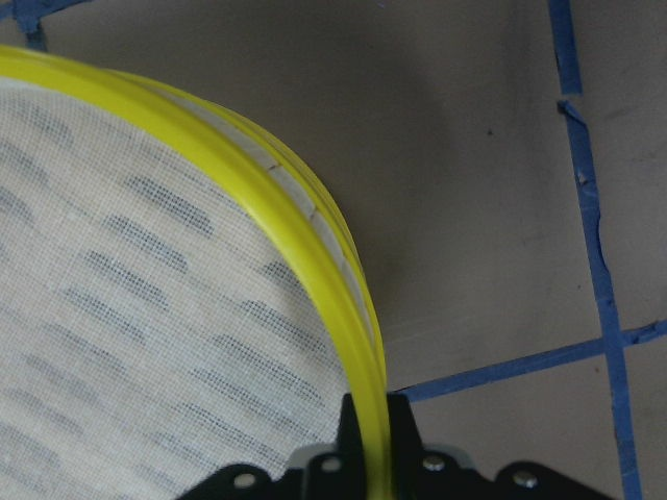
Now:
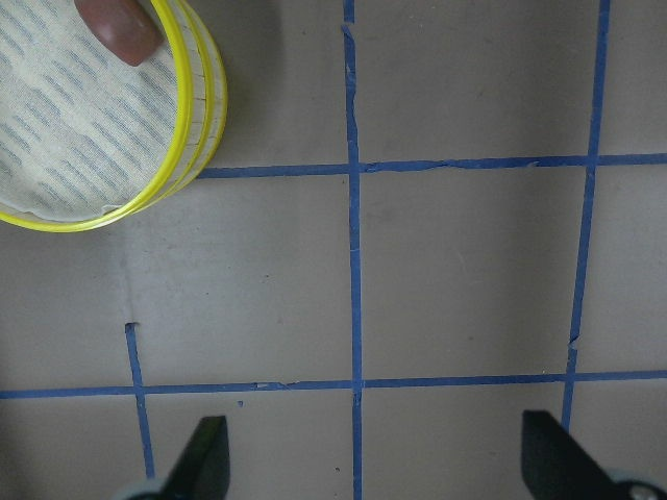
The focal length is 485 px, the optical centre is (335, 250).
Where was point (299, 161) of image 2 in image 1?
[512, 355]
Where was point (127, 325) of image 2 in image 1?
out of view
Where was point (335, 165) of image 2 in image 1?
[577, 346]
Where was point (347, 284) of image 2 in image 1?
out of view
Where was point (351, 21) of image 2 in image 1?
[576, 91]
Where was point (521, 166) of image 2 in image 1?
out of view
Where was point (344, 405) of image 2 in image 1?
out of view
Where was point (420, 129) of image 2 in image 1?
out of view
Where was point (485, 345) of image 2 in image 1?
out of view
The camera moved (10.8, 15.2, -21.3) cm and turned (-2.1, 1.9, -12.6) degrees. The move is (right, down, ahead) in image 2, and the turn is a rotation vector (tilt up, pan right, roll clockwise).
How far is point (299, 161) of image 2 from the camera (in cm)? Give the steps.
Same point in image 1: (512, 355)
Lens distortion: small
With the camera's turn undone = (512, 355) rotated by (2.1, -1.9, 12.6) degrees = (468, 369)
Shift in y = 369 - 161 = 208 px
Pixels from centre = 369 - 250 = 119 px
Depth = (focal length * move down - pixels from centre * move ahead) / shift = (485 * 15.2 - 119 * (-21.3)) / 208 = (7372 - (-2534.7)) / 208 = 9906.7 / 208 = 47.6 cm
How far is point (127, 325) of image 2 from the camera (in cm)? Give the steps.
Same point in image 1: out of view, so can't triangulate
Depth by eye ~ 52.3 cm
